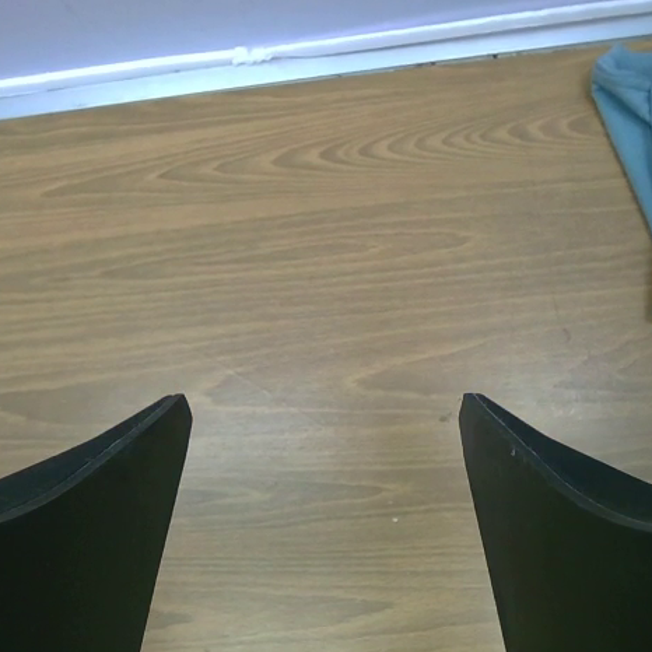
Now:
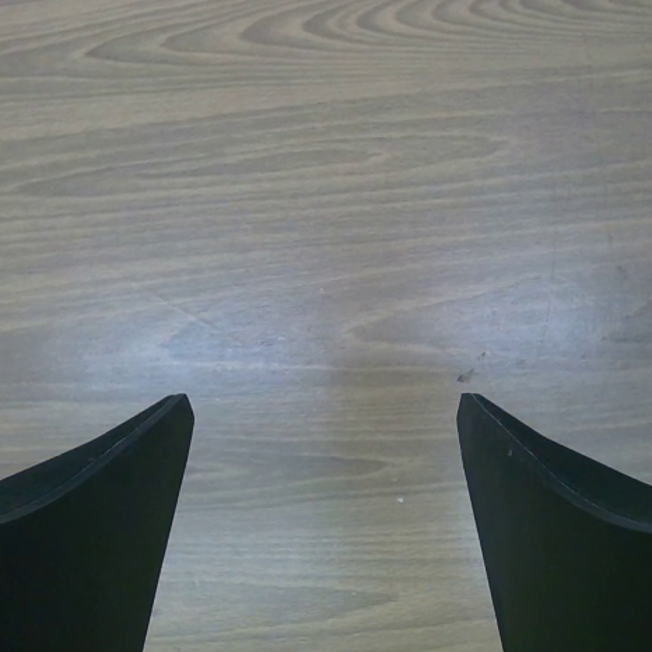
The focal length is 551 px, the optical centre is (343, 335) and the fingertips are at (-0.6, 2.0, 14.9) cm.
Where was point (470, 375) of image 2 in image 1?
[450, 416]
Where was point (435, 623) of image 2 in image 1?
[426, 628]
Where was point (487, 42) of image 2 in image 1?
[456, 165]
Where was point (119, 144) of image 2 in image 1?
[179, 241]
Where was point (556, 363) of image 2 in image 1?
[517, 406]
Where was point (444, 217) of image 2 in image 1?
[426, 293]
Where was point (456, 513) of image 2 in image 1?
[440, 531]
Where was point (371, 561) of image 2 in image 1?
[371, 573]
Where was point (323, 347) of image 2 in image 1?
[333, 394]
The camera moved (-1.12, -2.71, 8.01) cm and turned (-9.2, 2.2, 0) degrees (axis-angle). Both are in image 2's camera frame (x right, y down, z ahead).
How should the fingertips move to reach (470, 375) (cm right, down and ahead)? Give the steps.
Match in image 1: (450, 416)
Lens distortion: small
With the camera's turn undone = (450, 416) rotated by (9.2, -2.2, 0) degrees = (427, 327)
Shift in y = 327 - 375 = -48 px
Pixels from centre = 327 - 335 = -8 px
Depth = (focal length × move down - pixels from centre × move ahead) / shift = (551 × (-2.71) - (-8) × 8.01) / (-48) = (-1493.21 - (-64.08)) / (-48) = -1429.13 / (-48) = 29.8 cm
Right of the camera = (x - centre x) × depth / focal length = (470 - 343) × 29.8 / 551 = 6.9 cm
Down from the camera = (y - centre y) × depth / focal length = (375 - 335) × 29.8 / 551 = 2.2 cm
From the fingertips = (right, down, depth) - fingertips = (6.9, 2.2, 29.8) - (-0.6, 2.0, 14.9) = (7.5, 0.2, 14.9) cm
Would the fingertips close on that exact spot? no
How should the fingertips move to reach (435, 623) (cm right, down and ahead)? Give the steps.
Match in image 1: (426, 628)
Lens distortion: small
With the camera's turn undone = (426, 628) rotated by (9.2, -2.2, 0) degrees = (400, 522)
Shift in y = 522 - 623 = -101 px
Pixels from centre = 522 - 335 = 187 px
Depth = (focal length × move down - pixels from centre × move ahead) / shift = (551 × (-2.71) - 187 × 8.01) / (-101) = (-1493.21 - 1497.87) / (-101) = -2991.08 / (-101) = 29.6 cm
Right of the camera = (x - centre x) × depth / focal length = (435 - 343) × 29.6 / 551 = 4.9 cm
Down from the camera = (y - centre y) × depth / focal length = (623 - 335) × 29.6 / 551 = 15.5 cm
From the fingertips = (right, down, depth) - fingertips = (4.9, 15.5, 29.6) - (-0.6, 2.0, 14.9) = (5.5, 13.5, 14.7) cm
Would the fingertips close on that exact spot? no
